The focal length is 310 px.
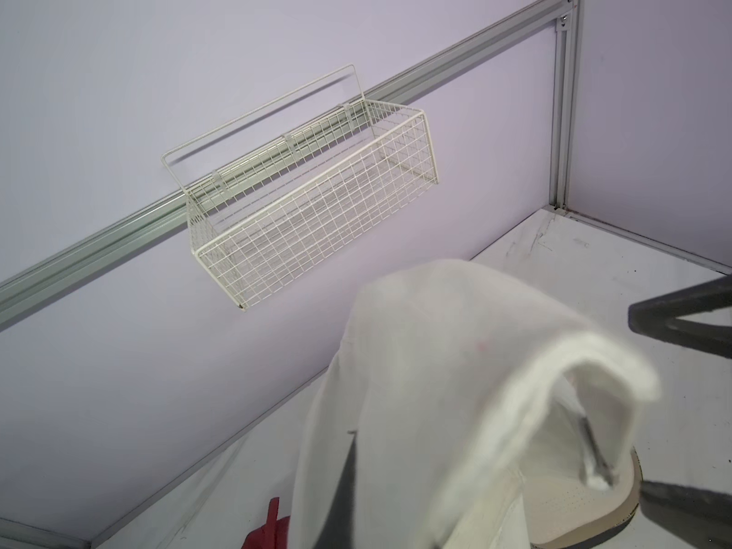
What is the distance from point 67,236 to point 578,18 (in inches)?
33.06

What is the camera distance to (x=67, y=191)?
346 millimetres

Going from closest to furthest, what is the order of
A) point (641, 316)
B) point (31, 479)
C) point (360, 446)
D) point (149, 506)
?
point (360, 446) < point (641, 316) < point (31, 479) < point (149, 506)

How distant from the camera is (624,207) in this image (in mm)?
641

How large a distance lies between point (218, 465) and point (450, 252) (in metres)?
0.589

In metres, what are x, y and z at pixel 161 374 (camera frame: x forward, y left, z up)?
(0.495, 0.316, -0.145)

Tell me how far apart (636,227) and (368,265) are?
0.588 metres

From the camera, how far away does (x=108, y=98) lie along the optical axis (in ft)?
1.073

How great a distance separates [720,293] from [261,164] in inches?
16.72

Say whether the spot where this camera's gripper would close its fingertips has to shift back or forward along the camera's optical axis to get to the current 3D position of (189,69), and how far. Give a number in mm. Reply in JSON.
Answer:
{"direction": "forward", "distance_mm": 248}

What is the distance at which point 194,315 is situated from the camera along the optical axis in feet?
1.570

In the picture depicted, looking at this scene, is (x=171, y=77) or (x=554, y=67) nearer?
(x=171, y=77)

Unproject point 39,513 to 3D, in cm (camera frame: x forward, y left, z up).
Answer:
(50.2, 50.4, -34.6)

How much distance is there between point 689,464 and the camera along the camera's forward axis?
1.150 ft

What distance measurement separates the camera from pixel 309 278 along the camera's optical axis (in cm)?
54.4

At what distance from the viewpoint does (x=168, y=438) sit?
1.812ft

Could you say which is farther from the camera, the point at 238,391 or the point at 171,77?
the point at 238,391

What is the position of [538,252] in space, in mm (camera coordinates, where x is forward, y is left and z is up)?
(652, -376, 45)

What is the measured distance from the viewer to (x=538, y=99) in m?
0.609

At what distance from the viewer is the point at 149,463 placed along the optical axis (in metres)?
0.555

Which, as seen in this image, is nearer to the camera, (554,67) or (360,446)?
(360,446)

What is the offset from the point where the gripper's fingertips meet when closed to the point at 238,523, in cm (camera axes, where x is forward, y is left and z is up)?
(38.8, 19.9, -30.7)

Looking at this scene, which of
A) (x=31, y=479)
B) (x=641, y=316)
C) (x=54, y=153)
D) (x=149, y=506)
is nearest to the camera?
(x=641, y=316)

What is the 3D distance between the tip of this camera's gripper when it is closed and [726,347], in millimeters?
160

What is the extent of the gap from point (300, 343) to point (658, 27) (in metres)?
0.766

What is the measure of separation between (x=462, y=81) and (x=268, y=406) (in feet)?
2.184

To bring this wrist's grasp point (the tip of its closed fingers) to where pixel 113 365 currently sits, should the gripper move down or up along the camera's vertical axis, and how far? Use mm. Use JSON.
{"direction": "down", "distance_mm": 72}
